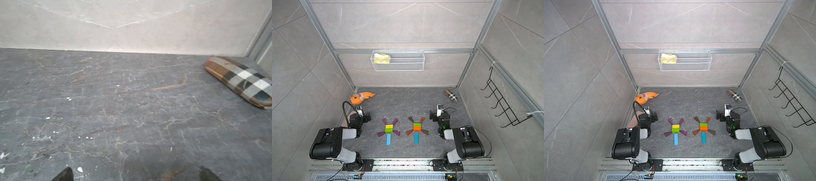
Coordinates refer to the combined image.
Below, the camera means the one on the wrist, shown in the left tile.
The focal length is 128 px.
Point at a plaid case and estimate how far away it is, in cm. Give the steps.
Pixel: (243, 81)
Edge pixels: (236, 93), (252, 68)
Apparent span = sqrt((252 - 236)^2 + (93 - 68)^2) = 30 px
Real span: about 5.8 cm
Distance from the camera = focal length * real span / apparent span = 128 * 5.8 / 30 = 24.7 cm
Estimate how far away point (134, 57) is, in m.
0.386
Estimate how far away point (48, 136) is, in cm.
21.3
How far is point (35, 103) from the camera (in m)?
0.264
